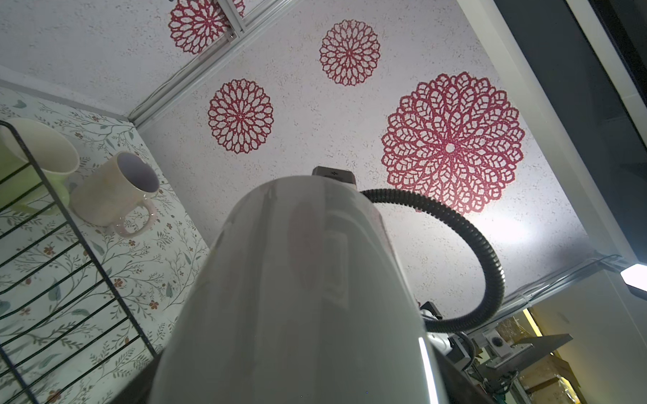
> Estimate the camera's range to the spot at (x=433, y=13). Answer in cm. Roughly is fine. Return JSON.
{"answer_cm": 68}
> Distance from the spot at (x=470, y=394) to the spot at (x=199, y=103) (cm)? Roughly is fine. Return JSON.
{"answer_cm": 83}
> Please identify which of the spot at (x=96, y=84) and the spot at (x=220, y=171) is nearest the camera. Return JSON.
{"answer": "spot at (x=96, y=84)"}
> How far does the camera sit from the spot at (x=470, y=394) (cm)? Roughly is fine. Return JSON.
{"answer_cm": 7}
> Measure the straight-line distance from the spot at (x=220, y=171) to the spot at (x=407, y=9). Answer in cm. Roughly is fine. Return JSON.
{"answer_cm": 68}
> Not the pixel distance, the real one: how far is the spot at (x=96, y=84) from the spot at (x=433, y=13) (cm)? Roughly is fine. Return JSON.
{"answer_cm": 87}
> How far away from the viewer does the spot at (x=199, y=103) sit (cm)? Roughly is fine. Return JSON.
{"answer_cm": 70}
